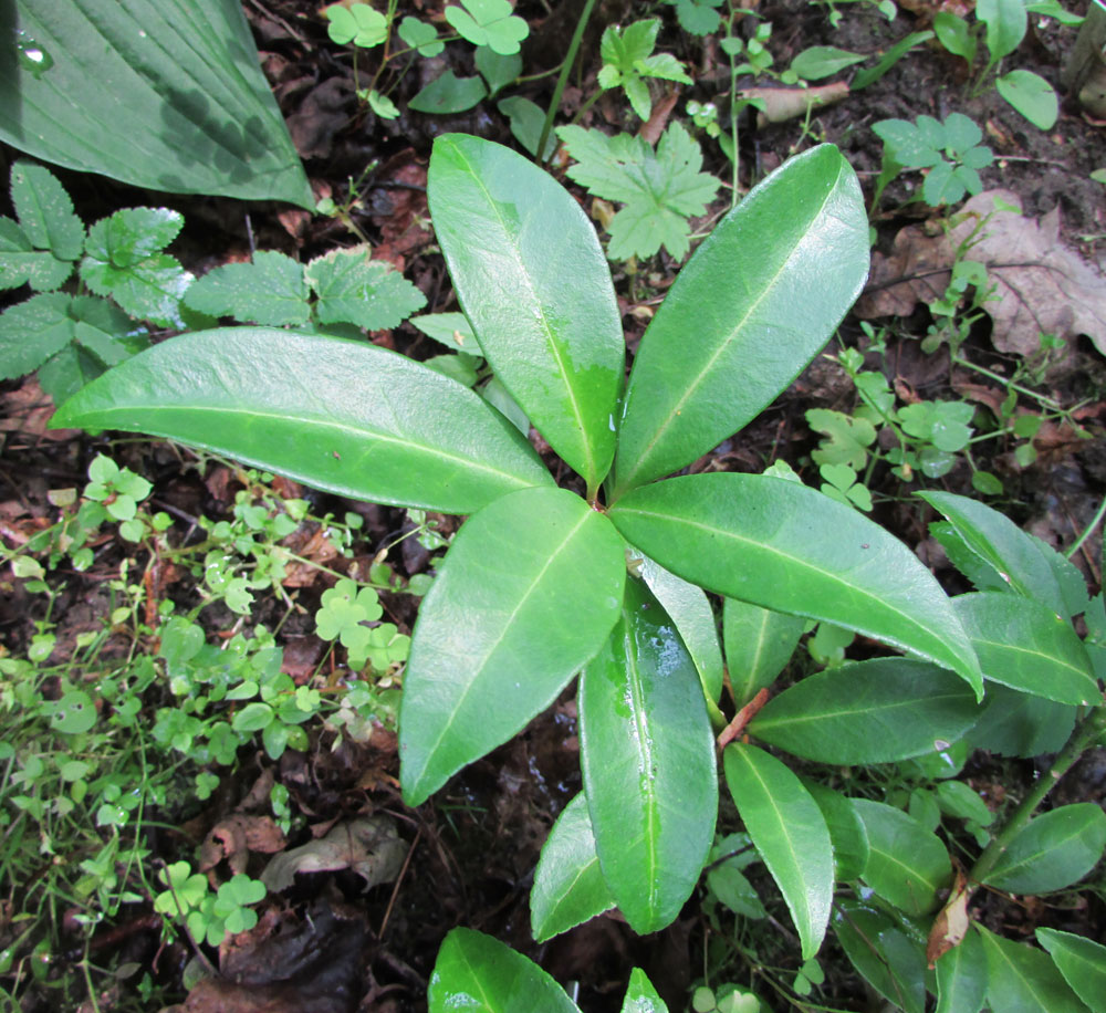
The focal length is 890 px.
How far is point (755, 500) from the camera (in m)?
0.162
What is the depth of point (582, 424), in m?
0.180
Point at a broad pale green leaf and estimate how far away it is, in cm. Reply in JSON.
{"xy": [319, 416], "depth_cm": 15.9}
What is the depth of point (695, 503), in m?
0.167
